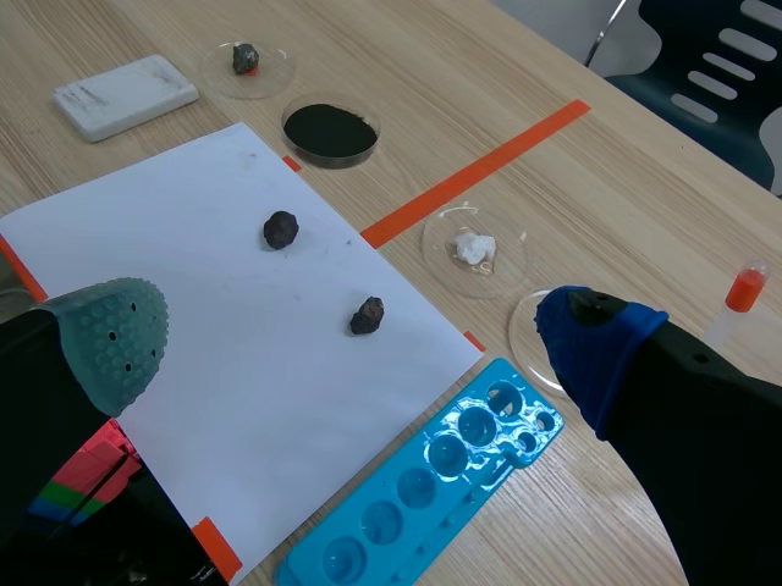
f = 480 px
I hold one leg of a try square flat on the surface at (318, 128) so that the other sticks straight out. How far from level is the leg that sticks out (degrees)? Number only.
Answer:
87
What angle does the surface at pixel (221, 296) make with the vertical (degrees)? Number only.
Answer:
90
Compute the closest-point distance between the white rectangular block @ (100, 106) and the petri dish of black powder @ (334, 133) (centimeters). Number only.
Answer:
7.6
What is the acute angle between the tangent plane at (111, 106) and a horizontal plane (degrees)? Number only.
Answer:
0
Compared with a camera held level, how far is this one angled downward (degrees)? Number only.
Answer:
58
